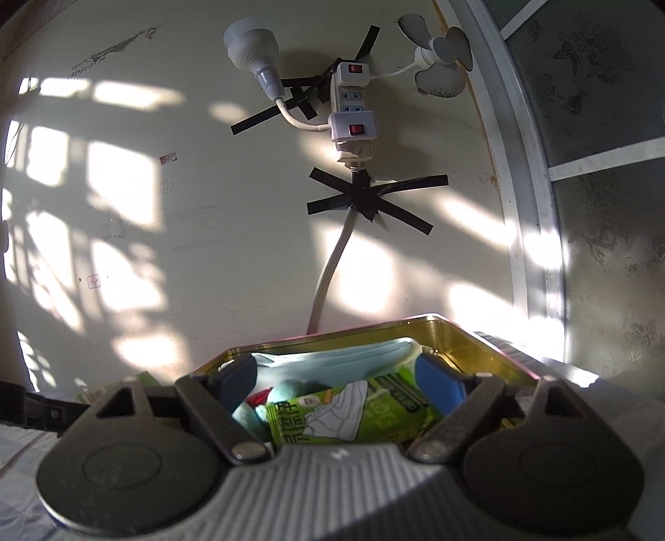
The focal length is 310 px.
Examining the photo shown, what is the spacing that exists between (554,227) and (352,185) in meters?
0.33

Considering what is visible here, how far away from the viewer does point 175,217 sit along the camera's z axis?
0.43m

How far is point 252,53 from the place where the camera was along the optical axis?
341 mm

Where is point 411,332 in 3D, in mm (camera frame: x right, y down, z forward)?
(97, 63, 413)

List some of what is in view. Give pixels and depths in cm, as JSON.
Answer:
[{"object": "green packet", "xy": [353, 412], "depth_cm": 21.4}]

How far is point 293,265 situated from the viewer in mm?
460

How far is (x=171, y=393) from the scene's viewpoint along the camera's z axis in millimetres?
78

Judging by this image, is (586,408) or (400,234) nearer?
(586,408)

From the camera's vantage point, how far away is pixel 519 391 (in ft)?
0.26

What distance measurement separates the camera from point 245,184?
442 mm

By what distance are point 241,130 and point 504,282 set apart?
20.23 inches

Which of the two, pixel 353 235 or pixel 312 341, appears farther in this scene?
pixel 353 235

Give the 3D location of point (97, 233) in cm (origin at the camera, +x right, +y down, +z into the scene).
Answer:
(-43.5, -9.4, 42.1)

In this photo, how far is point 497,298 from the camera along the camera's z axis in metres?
0.50

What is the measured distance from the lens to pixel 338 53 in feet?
1.41

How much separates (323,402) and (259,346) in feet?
0.71

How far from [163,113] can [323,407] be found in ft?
1.72

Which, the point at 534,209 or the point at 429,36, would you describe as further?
the point at 534,209
